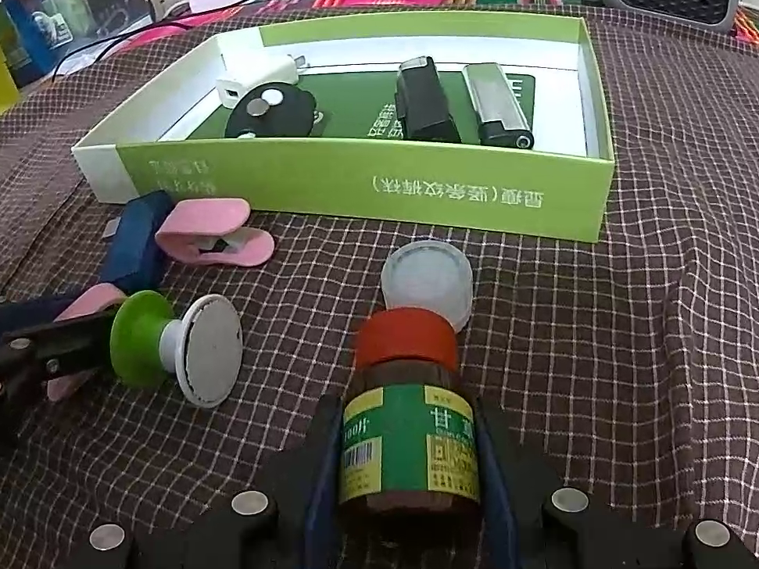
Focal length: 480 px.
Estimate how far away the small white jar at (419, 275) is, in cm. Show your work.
True size ≈ 2.8 cm
Endpoints: (384, 264), (473, 294)
Size in the image = √((473 - 384)² + (294 - 264)²) = 94 px
Depth = focal length · true size / size in the image = 480 · 2.8 / 94 = 14.3 cm
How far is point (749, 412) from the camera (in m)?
0.110
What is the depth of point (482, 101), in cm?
21.0
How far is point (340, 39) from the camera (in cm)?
26.7
